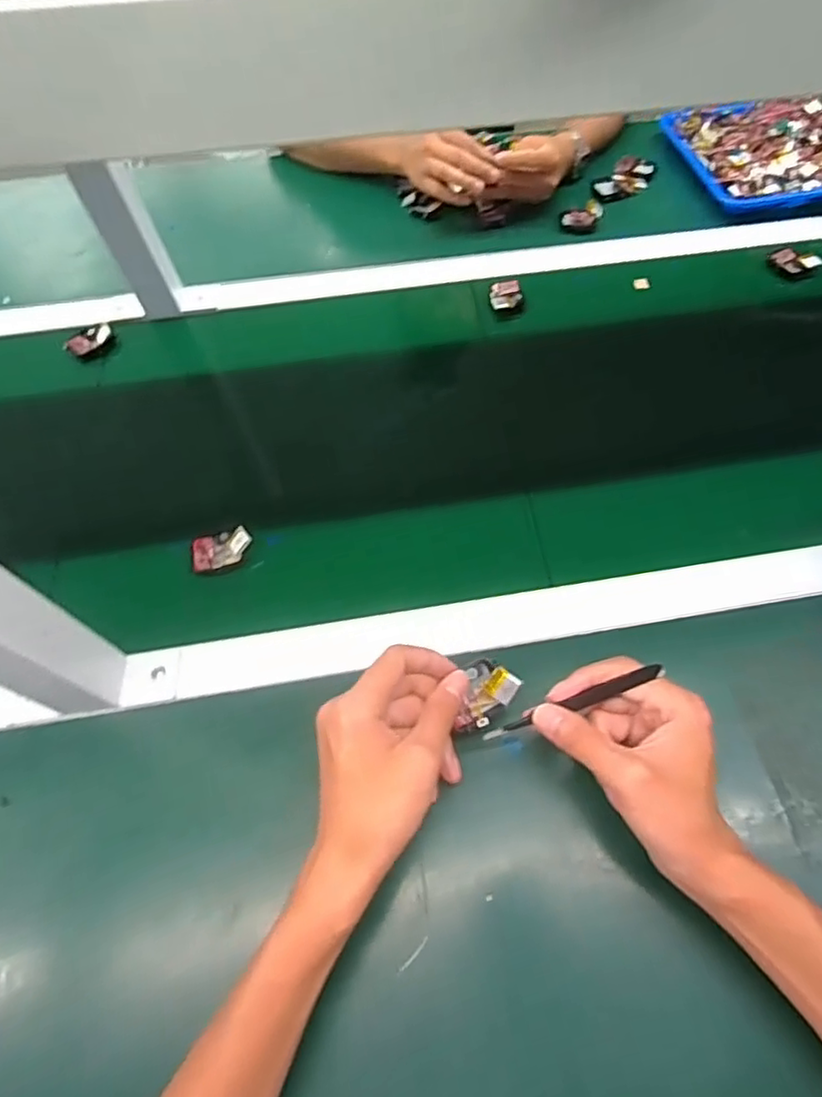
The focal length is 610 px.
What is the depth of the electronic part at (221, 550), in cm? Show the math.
Endpoints: (191, 559), (252, 541)
True size ≈ 5.4 cm
Size in the image = sqrt((252 - 191)^2 + (559 - 541)^2) = 64 px
Distance = focal length * true size / size in the image = 610 * 5.4 / 64 = 51.5 cm
